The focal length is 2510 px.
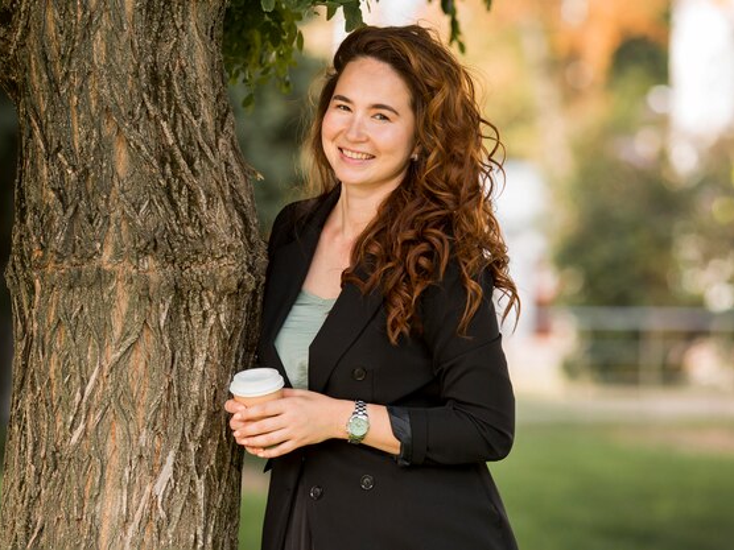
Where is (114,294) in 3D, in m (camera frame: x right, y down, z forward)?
(-0.58, 0.05, 5.78)

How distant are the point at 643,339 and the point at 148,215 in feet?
105

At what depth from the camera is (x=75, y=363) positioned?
579 cm

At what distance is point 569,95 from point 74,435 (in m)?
62.0

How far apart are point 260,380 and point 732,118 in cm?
3738

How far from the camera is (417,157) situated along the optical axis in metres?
6.44

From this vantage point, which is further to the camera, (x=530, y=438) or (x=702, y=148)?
(x=702, y=148)

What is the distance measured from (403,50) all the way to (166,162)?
75 centimetres

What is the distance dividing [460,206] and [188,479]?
975 mm

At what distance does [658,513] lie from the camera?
19.5 m

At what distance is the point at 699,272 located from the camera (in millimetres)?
40801

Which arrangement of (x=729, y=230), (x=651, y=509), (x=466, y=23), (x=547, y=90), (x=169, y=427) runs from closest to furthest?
(x=169, y=427), (x=651, y=509), (x=729, y=230), (x=466, y=23), (x=547, y=90)

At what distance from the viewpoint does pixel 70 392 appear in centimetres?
578

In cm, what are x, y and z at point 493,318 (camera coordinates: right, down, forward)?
(30, 10, 593)

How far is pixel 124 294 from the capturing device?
5.79 meters

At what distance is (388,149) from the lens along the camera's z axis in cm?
628

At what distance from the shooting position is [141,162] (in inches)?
231

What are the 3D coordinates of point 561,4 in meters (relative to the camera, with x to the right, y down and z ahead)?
(4.63, -6.43, 59.58)

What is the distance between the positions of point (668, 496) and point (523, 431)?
9.82m

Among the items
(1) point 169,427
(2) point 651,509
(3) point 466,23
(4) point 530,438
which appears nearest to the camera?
(1) point 169,427

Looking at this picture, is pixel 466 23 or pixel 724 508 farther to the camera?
pixel 466 23

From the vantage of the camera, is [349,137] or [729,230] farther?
[729,230]

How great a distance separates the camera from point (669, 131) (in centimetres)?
4236
